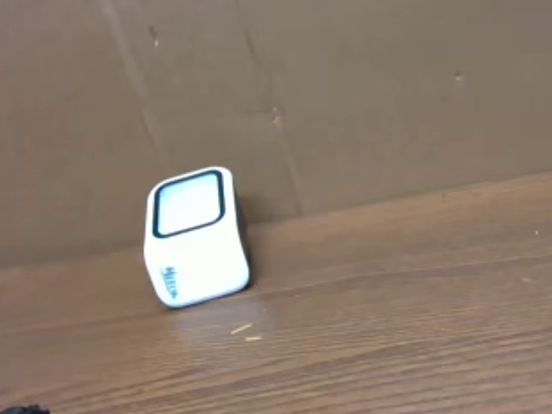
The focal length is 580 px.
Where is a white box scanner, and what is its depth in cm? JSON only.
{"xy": [196, 256], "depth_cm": 52.7}
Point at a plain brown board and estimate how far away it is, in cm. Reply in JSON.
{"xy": [496, 45], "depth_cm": 55.7}
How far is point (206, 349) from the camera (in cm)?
47.3
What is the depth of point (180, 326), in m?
0.52
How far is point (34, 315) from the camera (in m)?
0.62
